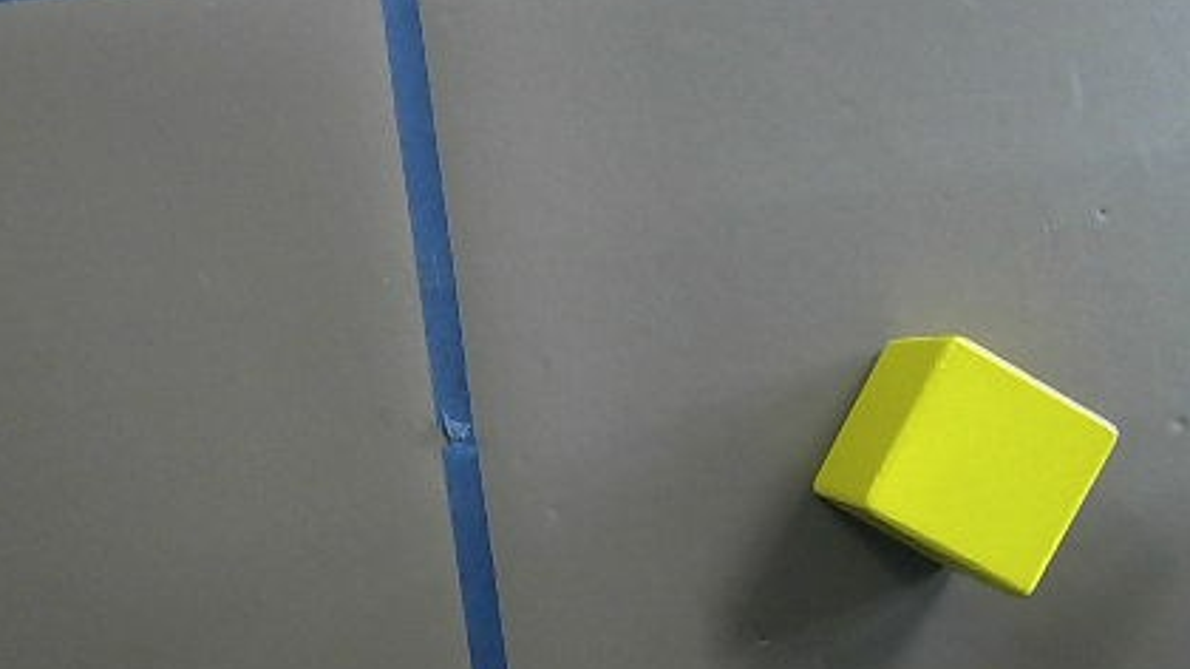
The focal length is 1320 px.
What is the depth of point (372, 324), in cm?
35.8
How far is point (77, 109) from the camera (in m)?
0.349
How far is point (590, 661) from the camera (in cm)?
36.6
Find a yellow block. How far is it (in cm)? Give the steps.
Location: (967, 457)
Edges: (860, 399), (1074, 515)
Size in pixels = √((1074 - 860)² + (515 - 399)²) = 243 px
Physical size ≈ 6.2 cm
Distance = focal length × physical size / size in pixels = 1320 × 6.2 / 243 = 33.7 cm
